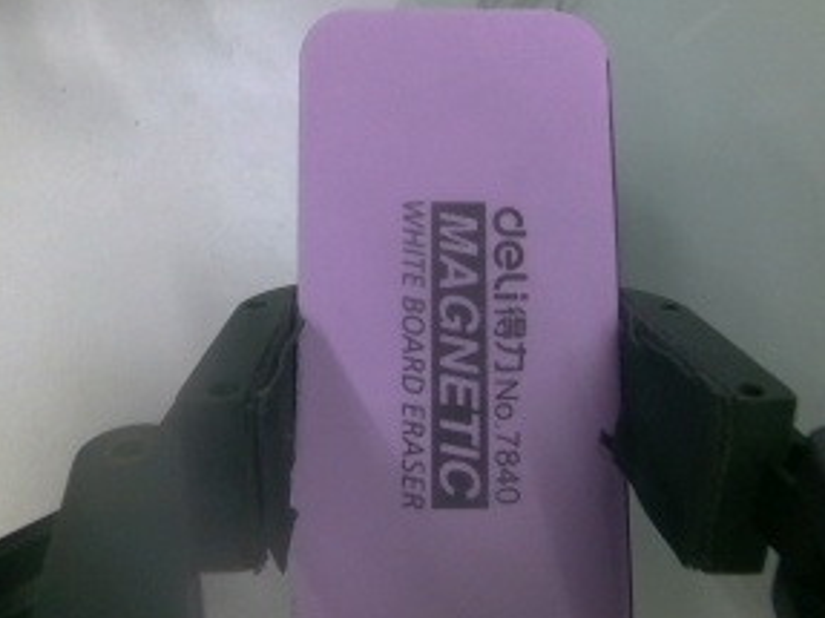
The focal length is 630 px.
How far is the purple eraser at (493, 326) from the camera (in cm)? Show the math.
Physical size ≈ 4.3 cm
Edge pixels: (306, 326), (616, 326)
Size in pixels = 616 − 306 = 310 px
Distance = focal length × physical size / size in pixels = 630 × 4.3 / 310 = 8.7 cm
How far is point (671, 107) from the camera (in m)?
0.128
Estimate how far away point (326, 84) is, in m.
0.088
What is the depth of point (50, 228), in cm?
20.2
